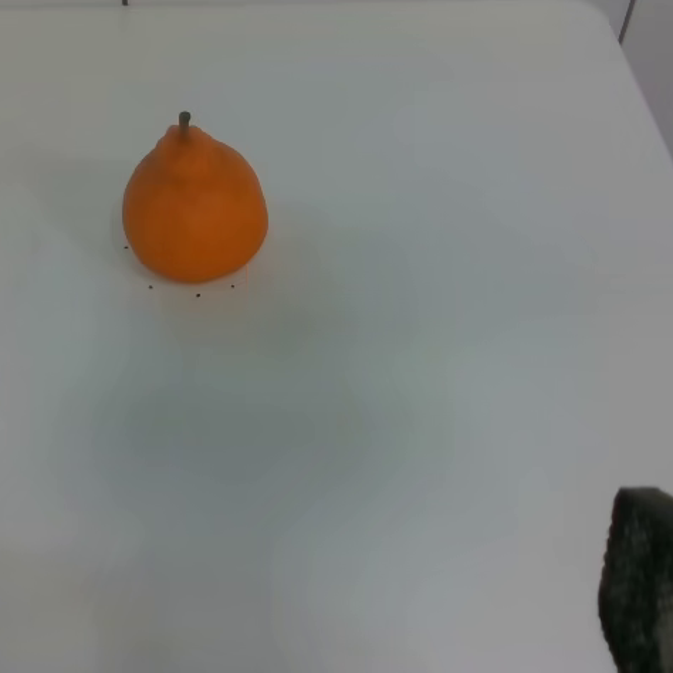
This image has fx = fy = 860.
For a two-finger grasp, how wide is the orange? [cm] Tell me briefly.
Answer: About 8 cm, judging by the image.
